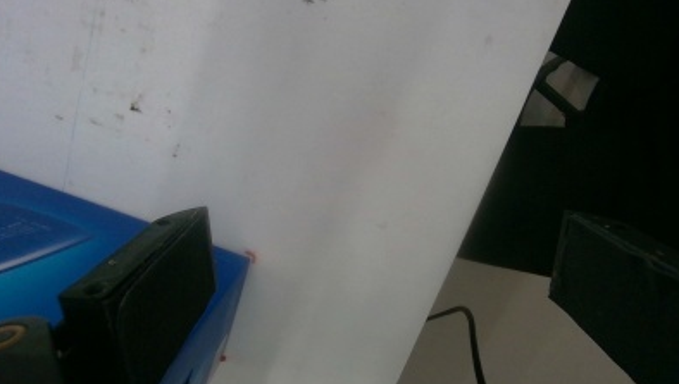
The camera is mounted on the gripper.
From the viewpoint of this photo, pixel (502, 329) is 96 cm away.
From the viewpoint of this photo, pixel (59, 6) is 26 cm away.
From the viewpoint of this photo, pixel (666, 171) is 34 cm away.
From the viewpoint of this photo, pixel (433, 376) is 101 cm away.
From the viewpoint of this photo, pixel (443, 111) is 26 cm away.
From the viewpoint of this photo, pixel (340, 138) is 27 cm away.
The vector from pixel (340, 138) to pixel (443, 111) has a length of 7 cm.
